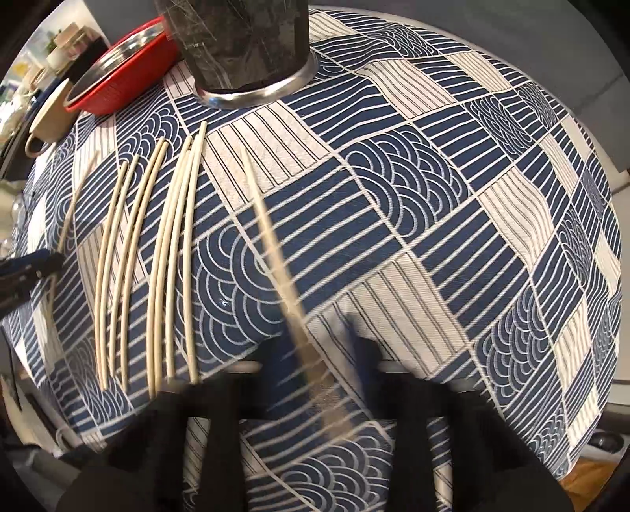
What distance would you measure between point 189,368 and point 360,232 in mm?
132

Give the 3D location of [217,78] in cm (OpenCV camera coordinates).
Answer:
(-7.0, -13.4, 12.9)

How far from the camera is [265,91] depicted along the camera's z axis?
151 mm

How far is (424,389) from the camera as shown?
7.1cm

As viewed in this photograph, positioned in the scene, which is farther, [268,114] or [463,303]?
[268,114]

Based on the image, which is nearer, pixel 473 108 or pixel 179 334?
pixel 179 334

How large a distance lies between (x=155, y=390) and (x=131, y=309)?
2.26 inches

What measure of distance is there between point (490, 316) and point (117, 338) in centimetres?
25.9

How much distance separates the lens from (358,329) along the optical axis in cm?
12.7

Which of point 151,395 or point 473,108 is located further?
point 473,108

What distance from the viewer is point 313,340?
12.6cm

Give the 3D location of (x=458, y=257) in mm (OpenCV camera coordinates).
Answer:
(90, -3, 133)

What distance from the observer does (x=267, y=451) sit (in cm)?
11.3

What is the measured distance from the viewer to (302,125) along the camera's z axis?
15.2 cm

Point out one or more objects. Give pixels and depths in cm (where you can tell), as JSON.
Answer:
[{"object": "bench", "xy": [452, 220], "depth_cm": 13.7}, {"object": "loose chopsticks", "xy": [157, 268], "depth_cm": 13.3}, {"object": "dark holder", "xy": [244, 43]}]

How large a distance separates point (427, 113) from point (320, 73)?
9.8cm

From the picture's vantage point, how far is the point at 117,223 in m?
0.142

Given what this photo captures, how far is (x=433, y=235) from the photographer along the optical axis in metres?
0.136
